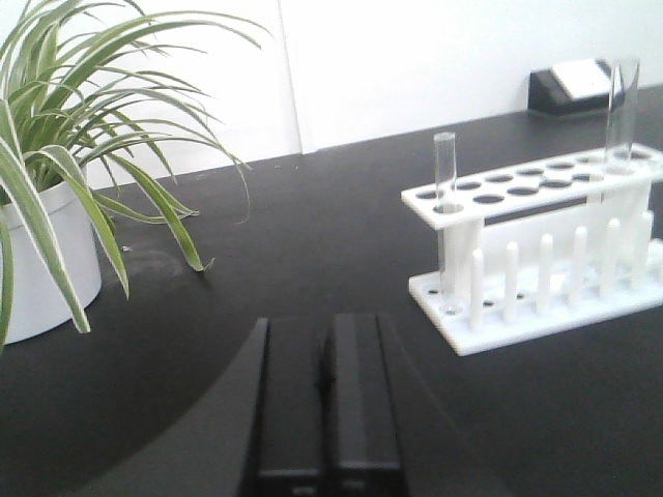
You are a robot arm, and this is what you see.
Prompt: How far is the shorter tube at [445, 166] to the spot at [271, 148] in centimetres?
Response: ~56.9 centimeters.

Prompt: between the spot at [296, 58] and the shorter tube at [445, 166] which is further from camera
Response: The spot at [296, 58].

Prompt: What's the camera's distance to the spot at [393, 231] in centimetres?
Response: ~57.8 centimeters.

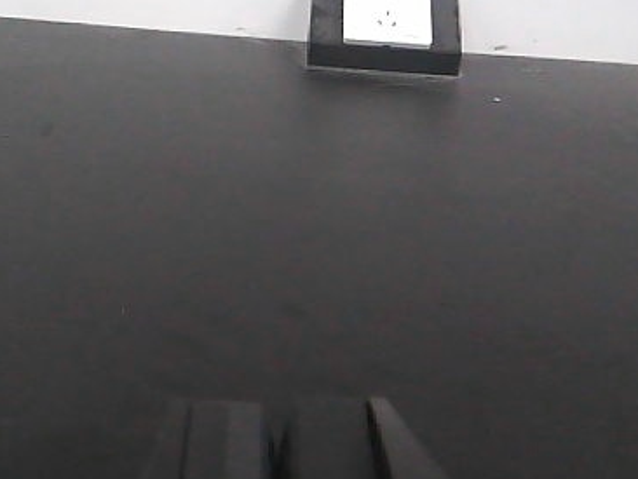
Prompt: How far is the spot at [597, 431] to the wall socket at [387, 18] in centimetres?
Response: ~53.1 centimeters.

Prompt: between the wall socket at [387, 18] and the spot at [597, 431] which is further from camera
Response: The wall socket at [387, 18].

Prompt: What's the camera's distance to the spot at [302, 291] in centimetres?
Response: ~45.5 centimeters.

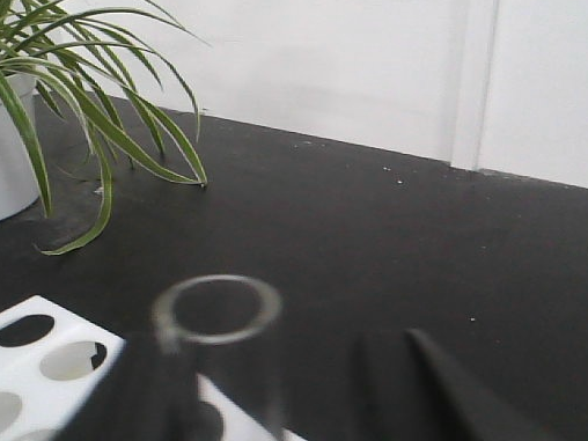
Prompt: How far is the spot at [318, 162] to the rack at [6, 389] in centimetres?
Response: ~50.5 centimeters.

Prompt: between the rack at [6, 389] and the spot at [237, 235] which is further from camera
Response: The spot at [237, 235].

Prompt: What's the camera's distance to the spot at [501, 124] in centimetres?
Response: ~61.3 centimeters.

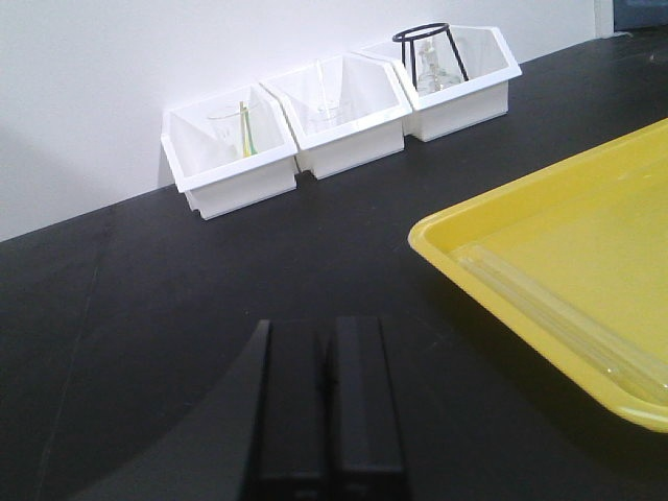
Prompt: How far is the black countertop at [157, 312] to the spot at [552, 117] in centimetres?
Response: ~54.3 centimeters.

Prompt: between the spot at [242, 120] and the spot at [354, 275] which is further from camera
Response: The spot at [242, 120].

Prompt: What's the camera's distance to the black countertop at [157, 312] in centimetres?
Response: ~50.5 centimeters.

